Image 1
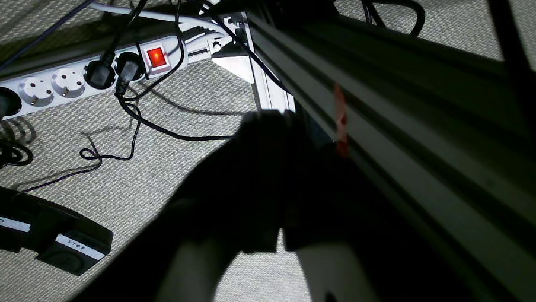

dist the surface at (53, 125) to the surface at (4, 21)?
approximately 0.18 m
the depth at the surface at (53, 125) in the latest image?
approximately 0.56 m
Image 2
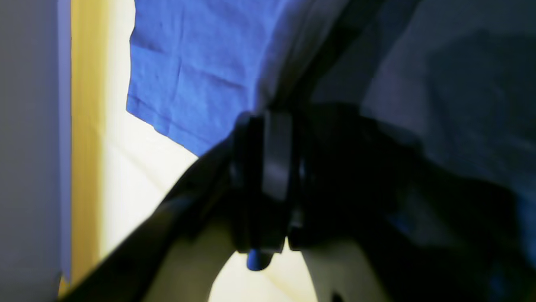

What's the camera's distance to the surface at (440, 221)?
approximately 0.12 m
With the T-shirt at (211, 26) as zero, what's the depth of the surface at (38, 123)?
approximately 0.25 m
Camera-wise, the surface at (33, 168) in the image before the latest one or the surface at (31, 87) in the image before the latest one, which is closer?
the surface at (31, 87) in the image before the latest one
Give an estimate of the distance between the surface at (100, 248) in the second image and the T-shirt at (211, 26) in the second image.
approximately 0.38 m
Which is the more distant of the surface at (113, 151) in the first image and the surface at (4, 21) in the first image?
the surface at (113, 151) in the first image
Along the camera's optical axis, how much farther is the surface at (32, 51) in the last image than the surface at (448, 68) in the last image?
approximately 0.28 m
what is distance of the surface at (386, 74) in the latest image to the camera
approximately 0.13 m
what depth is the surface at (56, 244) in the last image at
approximately 0.55 m
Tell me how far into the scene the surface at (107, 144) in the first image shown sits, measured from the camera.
approximately 0.61 m
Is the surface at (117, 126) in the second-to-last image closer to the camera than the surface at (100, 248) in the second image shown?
nope
